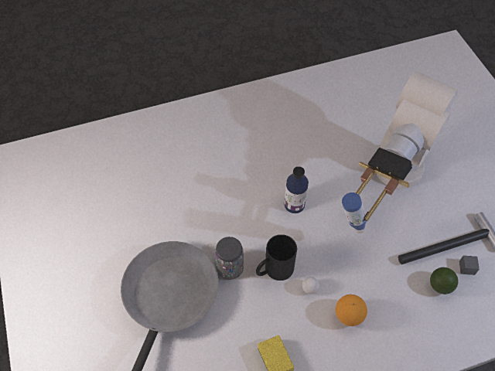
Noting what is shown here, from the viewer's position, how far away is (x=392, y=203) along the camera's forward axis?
5.271ft

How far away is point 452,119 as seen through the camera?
1772mm

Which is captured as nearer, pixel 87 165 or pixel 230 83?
pixel 87 165

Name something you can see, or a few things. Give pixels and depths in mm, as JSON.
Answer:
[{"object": "jar", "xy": [229, 258], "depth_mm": 1388}, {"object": "ball", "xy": [310, 285], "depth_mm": 1429}]

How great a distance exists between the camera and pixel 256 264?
1505 mm

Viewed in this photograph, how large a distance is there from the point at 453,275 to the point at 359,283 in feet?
0.750

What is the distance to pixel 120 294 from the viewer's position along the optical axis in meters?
1.459

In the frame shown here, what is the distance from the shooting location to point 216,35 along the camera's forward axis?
9.352ft

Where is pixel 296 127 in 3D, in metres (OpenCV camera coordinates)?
(0.148, -0.174, 1.753)

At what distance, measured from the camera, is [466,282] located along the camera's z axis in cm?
147.8

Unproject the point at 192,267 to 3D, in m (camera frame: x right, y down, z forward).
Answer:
(-0.140, 0.212, 1.496)

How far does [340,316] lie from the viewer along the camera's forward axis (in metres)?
1.379

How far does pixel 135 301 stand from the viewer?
4.744 ft

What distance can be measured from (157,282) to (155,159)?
38.9 cm

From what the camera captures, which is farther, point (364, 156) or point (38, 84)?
point (38, 84)

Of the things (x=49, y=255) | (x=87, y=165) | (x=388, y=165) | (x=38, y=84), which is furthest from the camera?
(x=38, y=84)

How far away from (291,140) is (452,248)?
545 mm

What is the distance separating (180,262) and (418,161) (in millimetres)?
670
